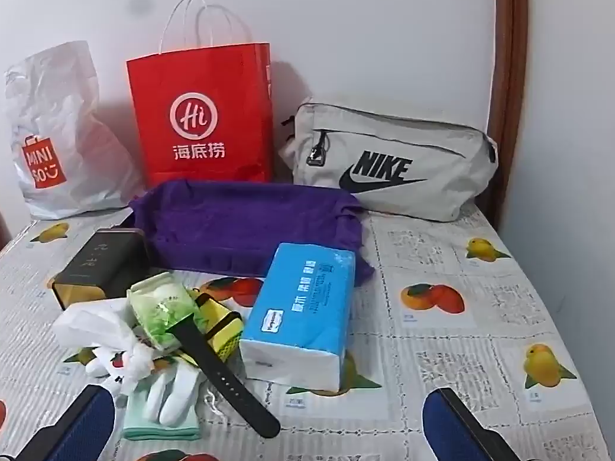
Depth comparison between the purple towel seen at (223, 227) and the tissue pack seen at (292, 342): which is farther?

The purple towel

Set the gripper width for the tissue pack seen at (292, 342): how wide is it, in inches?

Approx. 3.5 in

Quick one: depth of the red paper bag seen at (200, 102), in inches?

Approx. 21.4 in

